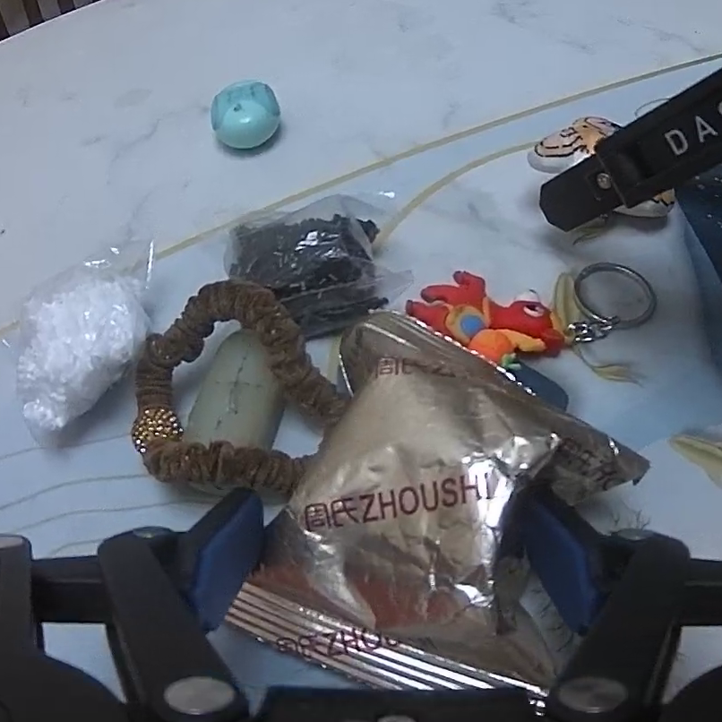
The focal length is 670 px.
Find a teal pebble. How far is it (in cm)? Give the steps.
Location: (245, 118)
Edge pixels: (212, 125), (278, 105)
Span in the image = √((278 - 212)² + (125 - 105)²) = 69 px
Real span ≈ 2.9 cm
Depth = focal length · real span / span in the image = 670 · 2.9 / 69 = 28.2 cm
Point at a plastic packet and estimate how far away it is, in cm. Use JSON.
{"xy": [81, 329], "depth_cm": 19.3}
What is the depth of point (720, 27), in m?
0.362
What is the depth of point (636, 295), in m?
0.225
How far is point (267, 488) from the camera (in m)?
0.170
